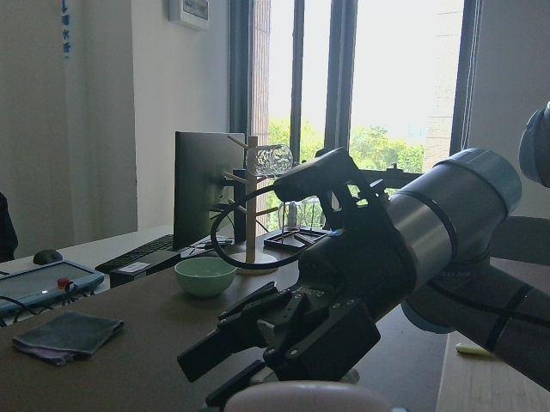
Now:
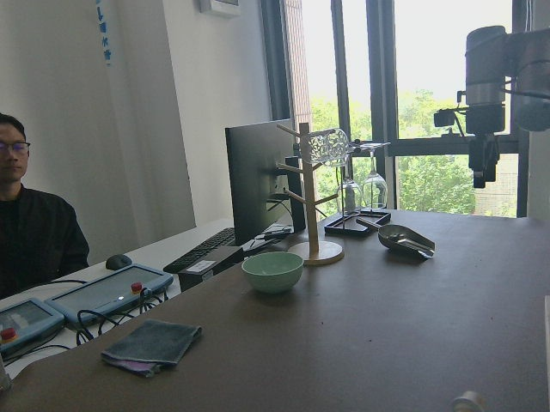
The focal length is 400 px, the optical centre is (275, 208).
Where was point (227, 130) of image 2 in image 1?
[177, 134]
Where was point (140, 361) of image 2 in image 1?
[53, 349]
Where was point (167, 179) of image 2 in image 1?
[113, 181]
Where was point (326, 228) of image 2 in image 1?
[266, 242]
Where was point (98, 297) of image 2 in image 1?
[19, 289]
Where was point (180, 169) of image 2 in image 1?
[128, 172]
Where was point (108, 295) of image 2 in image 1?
[31, 288]
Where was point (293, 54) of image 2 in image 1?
[256, 75]
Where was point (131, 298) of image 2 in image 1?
[55, 293]
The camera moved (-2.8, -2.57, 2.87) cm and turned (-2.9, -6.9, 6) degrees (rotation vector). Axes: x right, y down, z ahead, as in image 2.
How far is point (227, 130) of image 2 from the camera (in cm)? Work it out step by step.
Match in image 1: (177, 134)
Lens distortion: small
With the camera's turn undone = (177, 134) rotated by (2.9, 6.9, -6) degrees = (218, 123)
Disparity in x = 218 - 227 = -9 px, too small to triangulate
Estimated depth: about 101.8 cm
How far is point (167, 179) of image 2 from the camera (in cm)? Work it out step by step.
Match in image 1: (113, 181)
Lens distortion: small
With the camera's turn undone = (113, 181) rotated by (2.9, 6.9, -6) degrees = (163, 176)
Disparity in x = 163 - 167 = -4 px, too small to triangulate
Estimated depth: about 257.0 cm
